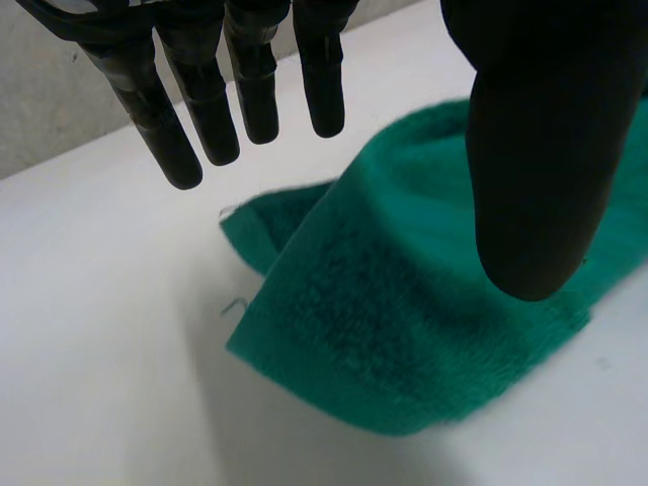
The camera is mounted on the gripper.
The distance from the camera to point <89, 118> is 54.6 centimetres.
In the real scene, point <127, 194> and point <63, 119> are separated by 28.5 centimetres, point to point.
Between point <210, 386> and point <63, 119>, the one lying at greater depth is point <63, 119>.
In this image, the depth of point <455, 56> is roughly 39.8 centimetres.
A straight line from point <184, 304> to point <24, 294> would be 13.8 centimetres long.
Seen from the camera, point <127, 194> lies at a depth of 35.1 centimetres.
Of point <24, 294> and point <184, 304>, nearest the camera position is point <184, 304>.
